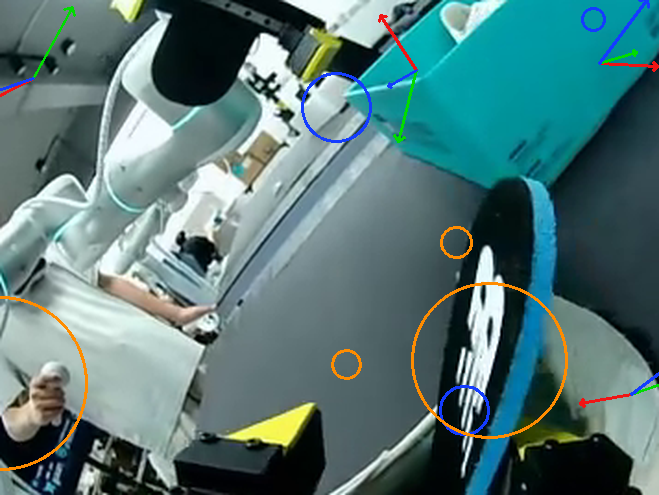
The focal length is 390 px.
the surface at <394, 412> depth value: 0.3 meters.
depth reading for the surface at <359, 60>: 1.2 meters.
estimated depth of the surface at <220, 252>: 4.1 meters.
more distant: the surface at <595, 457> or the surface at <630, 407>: The surface at <630, 407>.
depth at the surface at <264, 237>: 1.2 meters.
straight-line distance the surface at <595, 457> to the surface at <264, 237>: 1.2 meters.
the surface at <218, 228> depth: 4.4 meters.
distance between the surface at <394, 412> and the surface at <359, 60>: 1.2 meters.
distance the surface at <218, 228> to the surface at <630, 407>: 4.6 meters.
